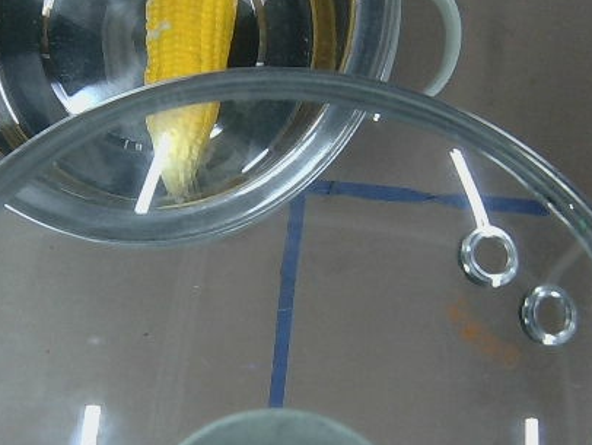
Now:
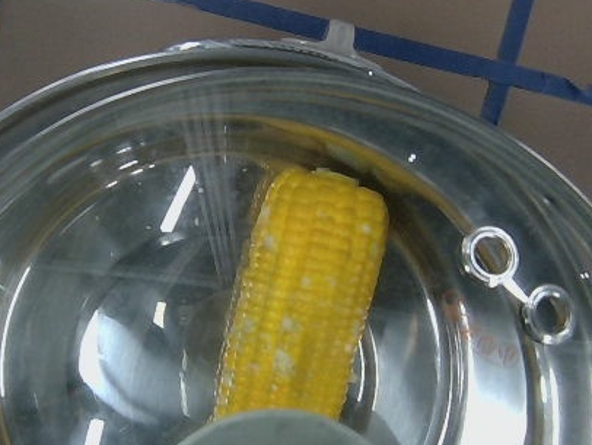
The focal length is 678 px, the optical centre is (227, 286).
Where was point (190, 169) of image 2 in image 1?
out of view
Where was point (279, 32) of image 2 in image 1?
out of view
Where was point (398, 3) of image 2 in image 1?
out of view
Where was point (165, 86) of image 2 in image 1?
out of view
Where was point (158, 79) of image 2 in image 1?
out of view
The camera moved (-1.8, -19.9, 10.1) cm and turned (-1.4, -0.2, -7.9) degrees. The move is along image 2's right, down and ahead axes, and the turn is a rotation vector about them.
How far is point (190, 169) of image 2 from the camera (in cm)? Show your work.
Same point in image 1: out of view, so can't triangulate
Depth ≈ 24.8 cm
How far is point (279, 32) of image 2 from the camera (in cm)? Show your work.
Same point in image 1: out of view, so can't triangulate
Depth ≈ 31.6 cm
